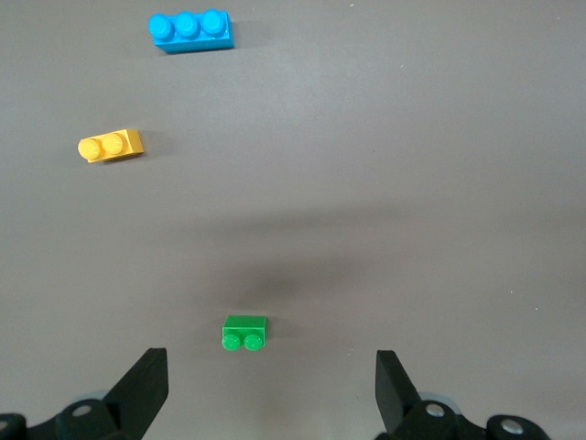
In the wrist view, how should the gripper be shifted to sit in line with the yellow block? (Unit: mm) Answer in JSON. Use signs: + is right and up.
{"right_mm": -215, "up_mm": 142}

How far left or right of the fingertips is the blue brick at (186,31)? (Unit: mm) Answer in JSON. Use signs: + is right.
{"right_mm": -121}

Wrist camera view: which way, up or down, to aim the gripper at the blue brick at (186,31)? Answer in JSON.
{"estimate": "up"}

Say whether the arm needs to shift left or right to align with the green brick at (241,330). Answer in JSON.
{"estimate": "left"}

